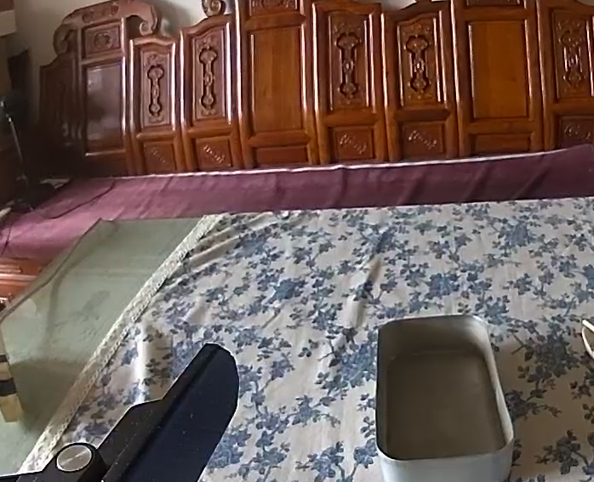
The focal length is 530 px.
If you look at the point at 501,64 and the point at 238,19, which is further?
the point at 238,19

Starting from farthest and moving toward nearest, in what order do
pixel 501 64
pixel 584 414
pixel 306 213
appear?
1. pixel 501 64
2. pixel 306 213
3. pixel 584 414

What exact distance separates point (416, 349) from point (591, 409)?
21.1 cm

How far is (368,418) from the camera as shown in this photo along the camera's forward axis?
525 millimetres

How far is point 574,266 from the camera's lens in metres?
0.69

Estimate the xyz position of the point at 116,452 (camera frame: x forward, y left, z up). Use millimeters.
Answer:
(87, 35, -38)

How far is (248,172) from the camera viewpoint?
1.67 m

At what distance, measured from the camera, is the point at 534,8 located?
4.401 feet

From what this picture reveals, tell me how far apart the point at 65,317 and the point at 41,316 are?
5.7 centimetres

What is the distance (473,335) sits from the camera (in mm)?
562

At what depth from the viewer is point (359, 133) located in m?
1.60

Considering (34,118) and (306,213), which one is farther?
(34,118)

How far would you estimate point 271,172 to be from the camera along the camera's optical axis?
163.5cm

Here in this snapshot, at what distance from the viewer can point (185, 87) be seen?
1.73 m

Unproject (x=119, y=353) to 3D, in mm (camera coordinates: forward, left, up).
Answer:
(703, 258, -157)

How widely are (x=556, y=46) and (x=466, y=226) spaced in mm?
884

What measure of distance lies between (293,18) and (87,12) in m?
0.85

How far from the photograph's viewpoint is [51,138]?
6.345 ft

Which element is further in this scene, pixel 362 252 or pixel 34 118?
pixel 34 118

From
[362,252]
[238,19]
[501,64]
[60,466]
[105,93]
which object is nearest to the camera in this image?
[60,466]

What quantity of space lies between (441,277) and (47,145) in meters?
1.77

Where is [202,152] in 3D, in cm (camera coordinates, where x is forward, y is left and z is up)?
(176.1, 33.0, 29.1)

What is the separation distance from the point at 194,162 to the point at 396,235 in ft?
3.51
